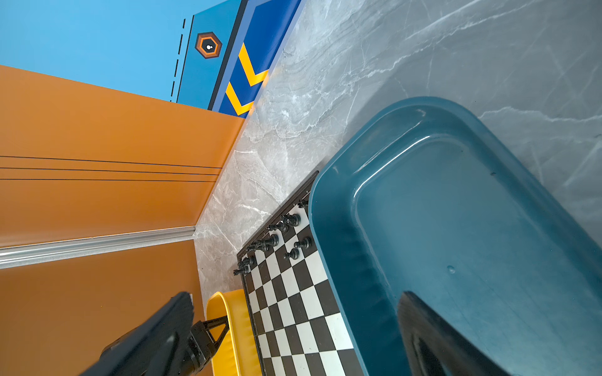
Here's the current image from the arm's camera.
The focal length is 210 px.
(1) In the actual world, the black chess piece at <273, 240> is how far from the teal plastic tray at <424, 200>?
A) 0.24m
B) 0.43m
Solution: A
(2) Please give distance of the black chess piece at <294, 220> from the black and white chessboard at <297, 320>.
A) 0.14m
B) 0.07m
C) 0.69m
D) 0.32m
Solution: A
